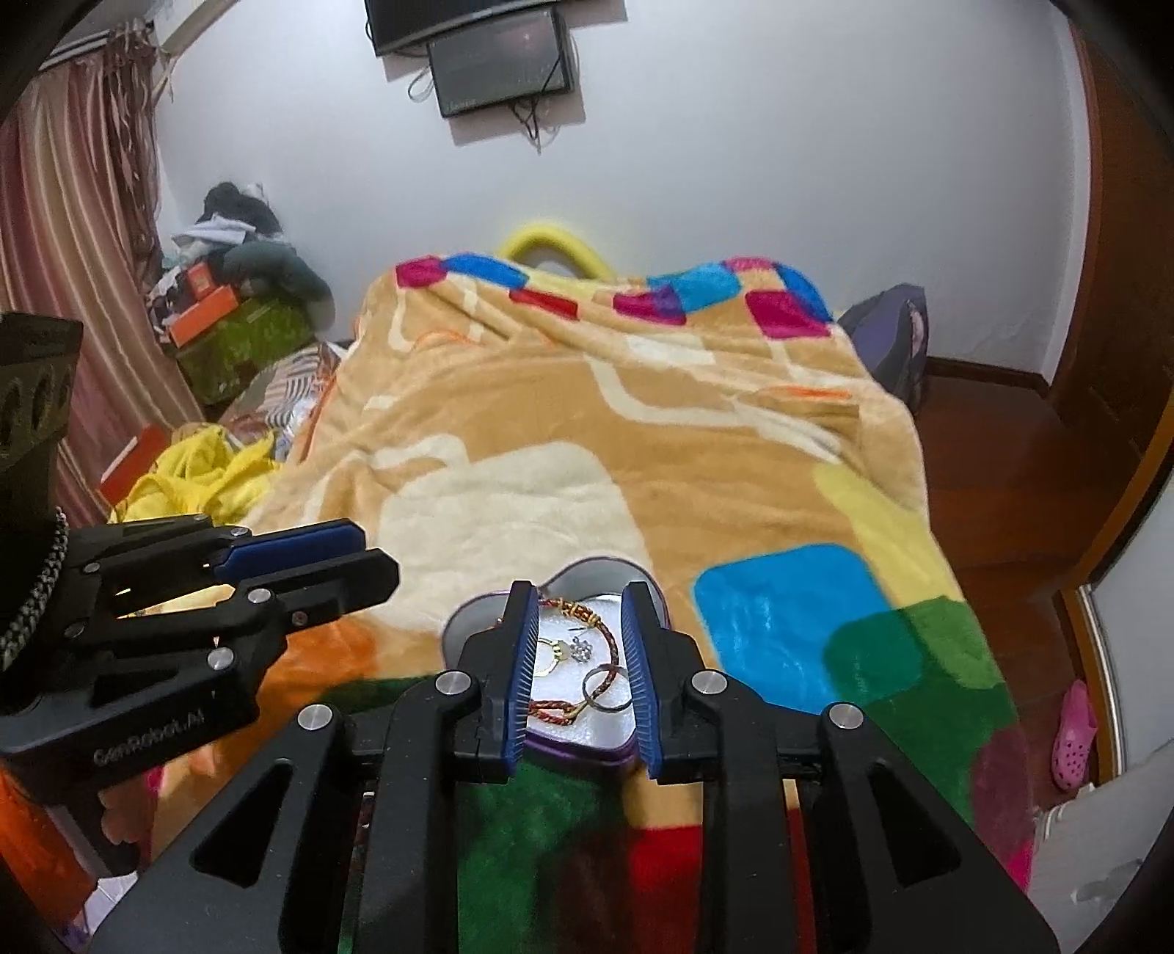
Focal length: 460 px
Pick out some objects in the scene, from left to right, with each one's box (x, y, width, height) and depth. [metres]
yellow cloth: [110, 425, 171, 100], 0.558 m
colorful blanket: [154, 255, 878, 697], 0.344 m
green storage box: [176, 299, 137, 107], 1.239 m
heart-shaped jewelry box: [442, 556, 228, 218], 0.146 m
dark backpack: [839, 284, 90, 128], 1.003 m

